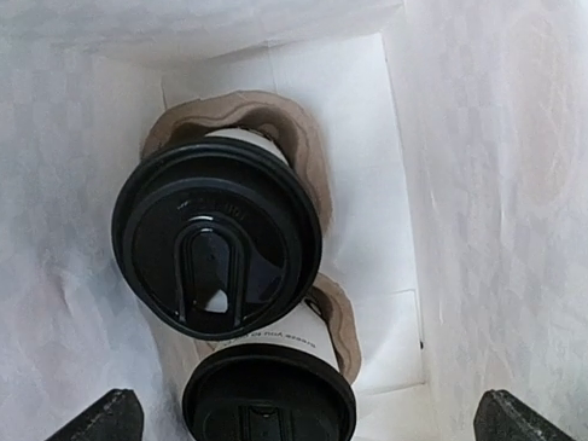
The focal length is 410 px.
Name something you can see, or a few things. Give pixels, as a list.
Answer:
- brown cardboard carrier [315,166]
- paper bag [514,99]

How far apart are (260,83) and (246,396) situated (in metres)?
0.20

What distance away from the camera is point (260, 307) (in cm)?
17.7

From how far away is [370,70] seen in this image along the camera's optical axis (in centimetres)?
28.0

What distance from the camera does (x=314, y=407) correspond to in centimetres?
18.2

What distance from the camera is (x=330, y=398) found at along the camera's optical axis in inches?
7.36

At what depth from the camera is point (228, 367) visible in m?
0.19

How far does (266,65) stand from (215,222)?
0.15 metres

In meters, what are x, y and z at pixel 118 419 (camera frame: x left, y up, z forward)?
(0.044, -0.051, 0.089)

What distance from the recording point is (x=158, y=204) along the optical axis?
161 millimetres

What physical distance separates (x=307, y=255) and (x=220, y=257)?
0.121 feet

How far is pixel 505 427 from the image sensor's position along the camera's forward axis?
8.2cm

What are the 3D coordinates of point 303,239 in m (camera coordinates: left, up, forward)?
(-0.004, -0.008, 0.173)

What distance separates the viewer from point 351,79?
27.9 centimetres

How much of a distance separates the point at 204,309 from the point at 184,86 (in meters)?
0.16
